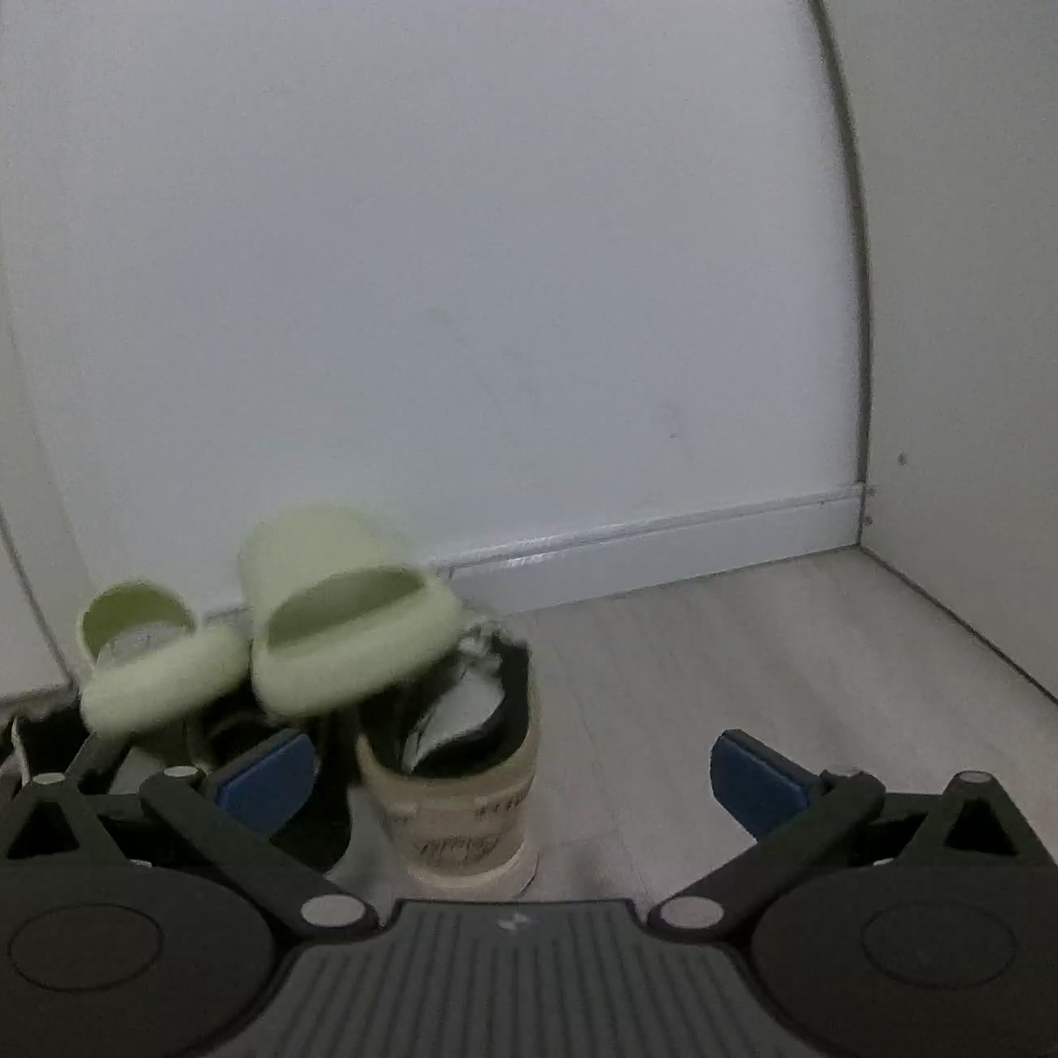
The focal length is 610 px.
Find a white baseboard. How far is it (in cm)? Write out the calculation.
Pixel: (538, 574)
Endpoints: (649, 521), (661, 584)
Size in pixels = sqrt((661 - 649)^2 + (584 - 521)^2) = 64 px
True size: about 5.9 cm
Depth = focal length * true size / size in pixels = 610 * 5.9 / 64 = 56.2 cm
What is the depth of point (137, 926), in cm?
4.6
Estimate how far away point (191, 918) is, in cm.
4.9
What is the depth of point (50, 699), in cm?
48.7
